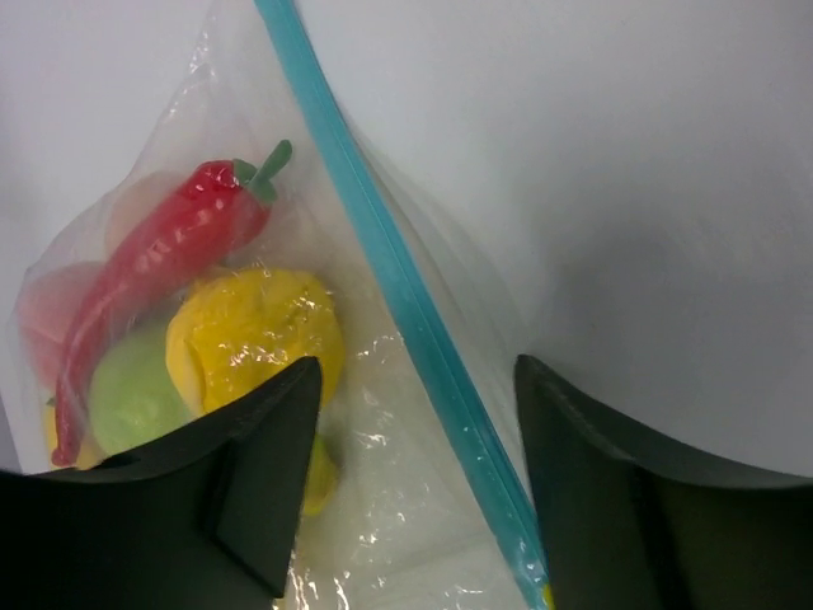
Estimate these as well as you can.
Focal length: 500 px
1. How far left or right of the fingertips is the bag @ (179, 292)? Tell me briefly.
Best guess: 9.1 centimetres left.
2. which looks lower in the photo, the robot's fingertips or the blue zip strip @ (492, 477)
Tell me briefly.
The blue zip strip @ (492, 477) is lower in the photo.
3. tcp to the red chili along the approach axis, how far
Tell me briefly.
Roughly 5.9 centimetres.
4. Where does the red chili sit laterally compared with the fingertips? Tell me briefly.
About 7.1 centimetres left.
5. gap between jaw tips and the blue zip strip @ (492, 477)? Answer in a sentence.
The gap is 3.8 centimetres.
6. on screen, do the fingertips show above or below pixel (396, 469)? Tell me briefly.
The fingertips appear above pixel (396, 469) in the photo.
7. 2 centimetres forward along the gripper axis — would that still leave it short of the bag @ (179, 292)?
yes
